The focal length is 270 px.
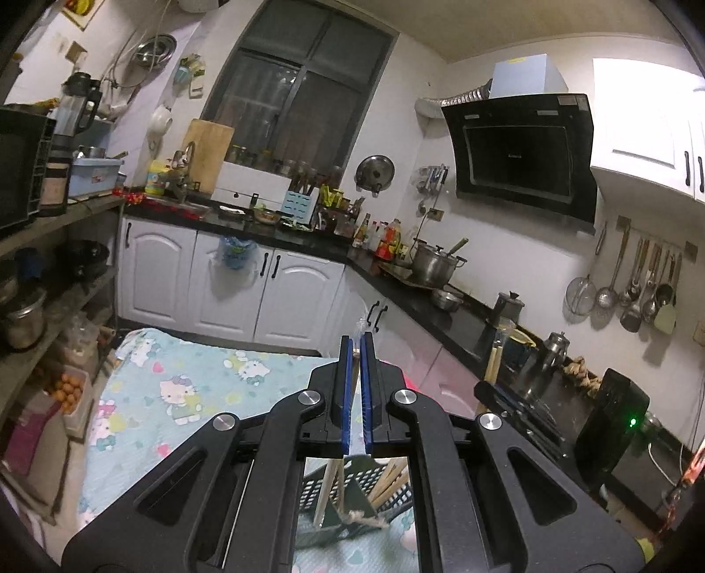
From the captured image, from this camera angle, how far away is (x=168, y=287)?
1176 millimetres

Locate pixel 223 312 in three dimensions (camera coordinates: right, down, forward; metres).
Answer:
(-0.702, 0.172, 1.354)

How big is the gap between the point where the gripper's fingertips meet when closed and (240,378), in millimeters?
534

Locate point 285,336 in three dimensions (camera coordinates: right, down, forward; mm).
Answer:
(-396, 335, 1563)

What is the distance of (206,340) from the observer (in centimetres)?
135.5

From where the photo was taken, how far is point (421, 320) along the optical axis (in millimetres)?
931

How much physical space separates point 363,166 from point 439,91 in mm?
1078

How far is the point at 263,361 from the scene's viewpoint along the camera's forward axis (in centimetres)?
65.3

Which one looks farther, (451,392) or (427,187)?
(427,187)

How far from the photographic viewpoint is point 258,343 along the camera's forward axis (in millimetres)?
1507

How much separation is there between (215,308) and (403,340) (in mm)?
990

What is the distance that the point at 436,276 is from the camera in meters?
1.285

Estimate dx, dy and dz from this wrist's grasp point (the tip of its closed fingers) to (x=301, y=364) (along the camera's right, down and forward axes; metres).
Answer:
(-0.138, 0.191, 0.572)

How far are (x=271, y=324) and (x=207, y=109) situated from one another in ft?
4.980

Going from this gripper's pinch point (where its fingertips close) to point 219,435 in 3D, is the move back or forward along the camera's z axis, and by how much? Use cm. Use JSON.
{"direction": "back", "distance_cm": 7.3}

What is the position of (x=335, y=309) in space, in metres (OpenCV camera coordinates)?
(-0.093, 0.164, 1.554)

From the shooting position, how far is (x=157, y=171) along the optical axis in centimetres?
127.7

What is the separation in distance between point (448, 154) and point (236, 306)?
5.692ft

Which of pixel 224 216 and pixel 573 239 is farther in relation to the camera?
pixel 224 216

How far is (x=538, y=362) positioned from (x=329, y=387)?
3.326 feet

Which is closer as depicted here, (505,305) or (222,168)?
(505,305)

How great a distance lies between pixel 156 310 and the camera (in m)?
1.183

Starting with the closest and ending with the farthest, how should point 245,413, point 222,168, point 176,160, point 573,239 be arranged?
point 245,413, point 573,239, point 176,160, point 222,168

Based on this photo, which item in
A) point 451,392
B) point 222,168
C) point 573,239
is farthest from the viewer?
point 222,168

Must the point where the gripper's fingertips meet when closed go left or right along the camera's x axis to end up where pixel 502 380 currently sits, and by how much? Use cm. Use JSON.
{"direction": "right", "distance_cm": 39.4}

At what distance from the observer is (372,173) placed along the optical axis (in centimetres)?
191.9

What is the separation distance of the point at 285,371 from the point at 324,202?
1.428m
